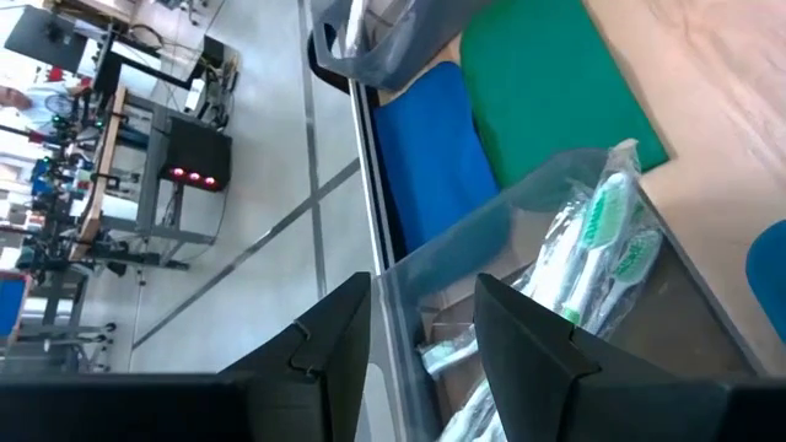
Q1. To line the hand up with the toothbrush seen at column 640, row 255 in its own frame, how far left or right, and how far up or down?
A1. right by 11.1 centimeters, down by 2.6 centimeters

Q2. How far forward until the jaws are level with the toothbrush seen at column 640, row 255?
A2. 8.3 centimeters

